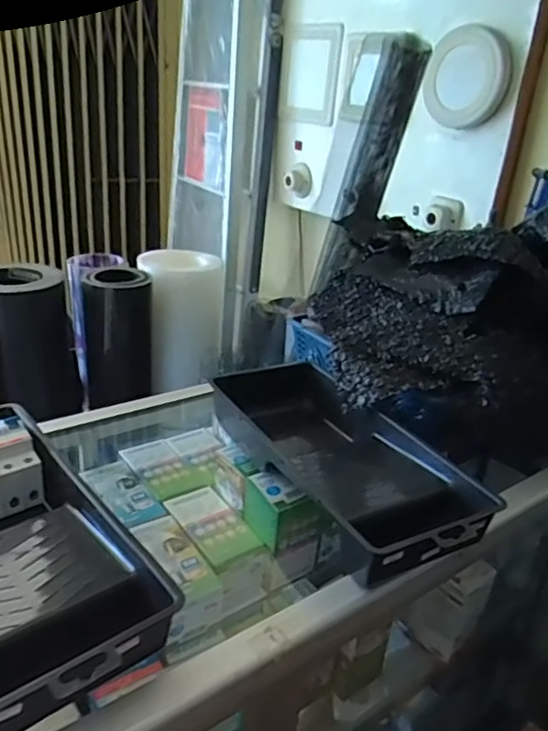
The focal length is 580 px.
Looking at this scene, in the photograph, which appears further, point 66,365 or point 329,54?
point 329,54

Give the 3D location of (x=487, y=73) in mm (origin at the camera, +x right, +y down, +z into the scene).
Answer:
(484, -660, 1316)

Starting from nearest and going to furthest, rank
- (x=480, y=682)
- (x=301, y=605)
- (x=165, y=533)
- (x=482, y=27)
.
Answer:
(x=301, y=605)
(x=165, y=533)
(x=480, y=682)
(x=482, y=27)

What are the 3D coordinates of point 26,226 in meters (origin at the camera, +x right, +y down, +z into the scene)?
(-1.043, -0.584, 2.450)

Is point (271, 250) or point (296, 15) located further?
point (271, 250)

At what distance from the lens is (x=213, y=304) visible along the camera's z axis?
174.3 cm

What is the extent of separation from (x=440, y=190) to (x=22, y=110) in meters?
1.747

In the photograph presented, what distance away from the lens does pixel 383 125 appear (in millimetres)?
1011

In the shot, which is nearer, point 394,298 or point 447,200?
point 394,298

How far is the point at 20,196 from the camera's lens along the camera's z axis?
240.3 centimetres

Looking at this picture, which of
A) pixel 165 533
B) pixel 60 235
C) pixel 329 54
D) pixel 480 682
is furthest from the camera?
pixel 60 235

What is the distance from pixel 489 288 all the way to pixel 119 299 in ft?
3.400

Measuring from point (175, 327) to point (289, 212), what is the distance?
0.687 m

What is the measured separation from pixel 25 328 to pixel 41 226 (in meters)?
1.260

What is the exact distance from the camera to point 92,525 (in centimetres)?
46.6

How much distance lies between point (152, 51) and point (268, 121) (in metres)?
0.928

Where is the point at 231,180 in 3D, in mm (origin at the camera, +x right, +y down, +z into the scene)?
(-146, -634, 1989)

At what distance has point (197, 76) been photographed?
2.084 metres

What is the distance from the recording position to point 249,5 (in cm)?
184.3

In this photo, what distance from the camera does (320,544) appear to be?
0.658m

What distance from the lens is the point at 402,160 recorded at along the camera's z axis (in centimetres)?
151.6

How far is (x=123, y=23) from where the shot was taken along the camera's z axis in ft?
8.071

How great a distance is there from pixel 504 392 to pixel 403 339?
4.99 inches
